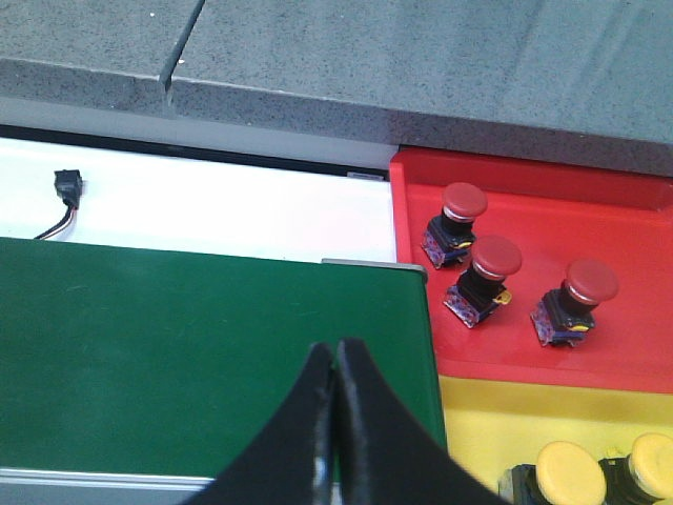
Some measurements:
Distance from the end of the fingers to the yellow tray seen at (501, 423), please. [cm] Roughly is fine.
approx. 31 cm

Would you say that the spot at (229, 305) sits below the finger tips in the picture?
no

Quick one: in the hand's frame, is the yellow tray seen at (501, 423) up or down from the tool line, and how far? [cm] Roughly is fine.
down by 19 cm

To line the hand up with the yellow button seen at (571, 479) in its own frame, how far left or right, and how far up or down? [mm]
right by 125 mm, down by 149 mm

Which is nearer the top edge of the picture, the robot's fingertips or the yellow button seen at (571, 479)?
the robot's fingertips

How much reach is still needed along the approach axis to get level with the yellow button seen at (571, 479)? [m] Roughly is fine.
approx. 0.12 m

